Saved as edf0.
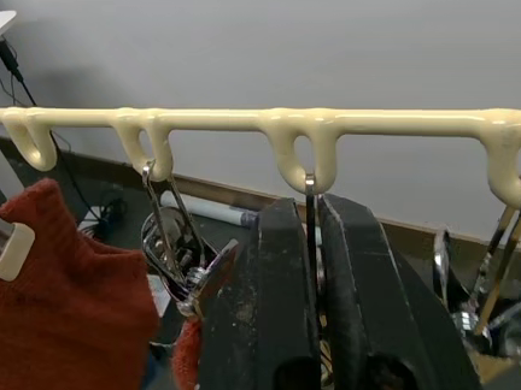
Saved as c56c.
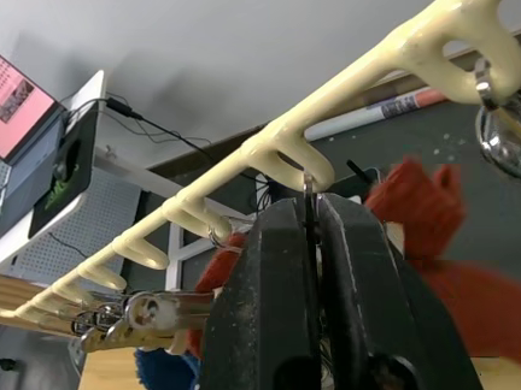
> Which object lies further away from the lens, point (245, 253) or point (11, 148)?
point (11, 148)
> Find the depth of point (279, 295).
6.6 cm
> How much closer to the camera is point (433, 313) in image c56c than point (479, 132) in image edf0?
3.3 cm
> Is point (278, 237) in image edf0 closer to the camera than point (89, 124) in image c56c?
yes
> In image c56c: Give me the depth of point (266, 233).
8.0 cm
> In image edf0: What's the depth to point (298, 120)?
11.0 cm
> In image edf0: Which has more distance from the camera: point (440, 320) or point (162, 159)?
point (162, 159)
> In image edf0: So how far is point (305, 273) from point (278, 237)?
1.0 cm
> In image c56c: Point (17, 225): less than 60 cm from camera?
no
